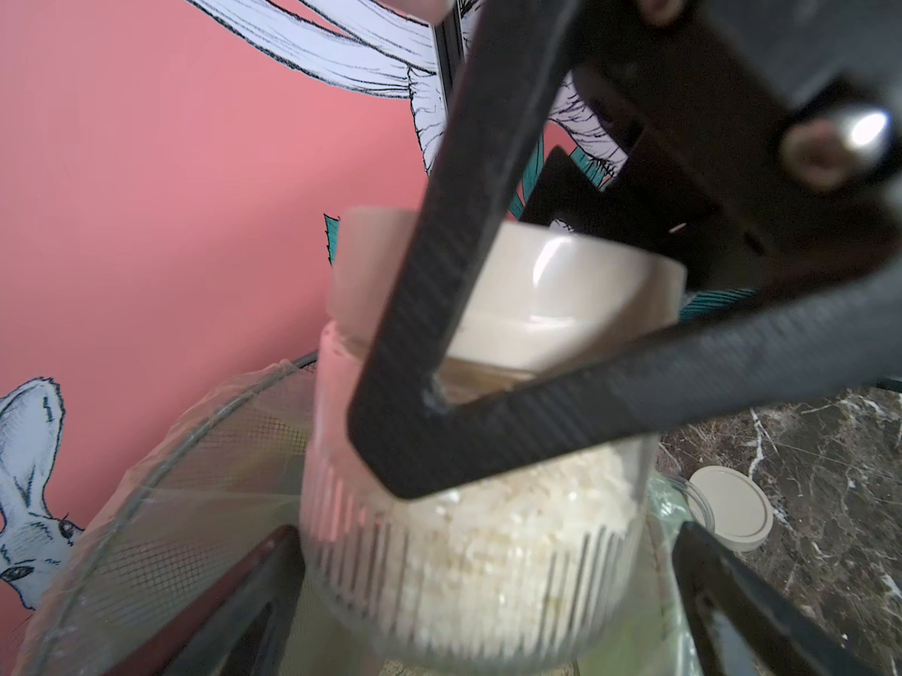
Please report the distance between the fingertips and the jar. approximately 3.2cm
